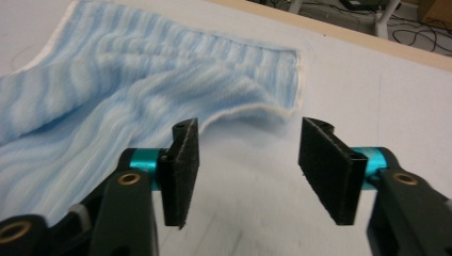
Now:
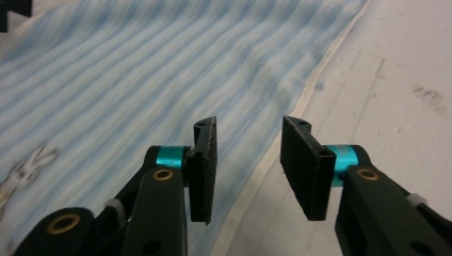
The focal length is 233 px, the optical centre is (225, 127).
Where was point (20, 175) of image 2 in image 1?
out of view
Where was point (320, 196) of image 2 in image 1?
on the gripper
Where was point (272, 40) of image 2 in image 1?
hidden
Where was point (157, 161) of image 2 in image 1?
on the gripper
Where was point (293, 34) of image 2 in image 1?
hidden
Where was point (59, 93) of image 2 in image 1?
out of view
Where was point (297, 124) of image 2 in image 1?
on the gripper
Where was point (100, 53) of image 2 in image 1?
out of view
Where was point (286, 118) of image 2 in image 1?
on the gripper
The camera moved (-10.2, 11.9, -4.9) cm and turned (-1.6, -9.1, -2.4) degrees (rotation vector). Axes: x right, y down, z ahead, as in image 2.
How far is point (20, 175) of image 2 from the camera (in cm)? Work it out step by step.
Match in image 1: out of view, so can't triangulate
Depth ≈ 14.2 cm
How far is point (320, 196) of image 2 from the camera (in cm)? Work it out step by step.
Match in image 1: it moves with the camera, so can't triangulate
Depth ≈ 7.3 cm
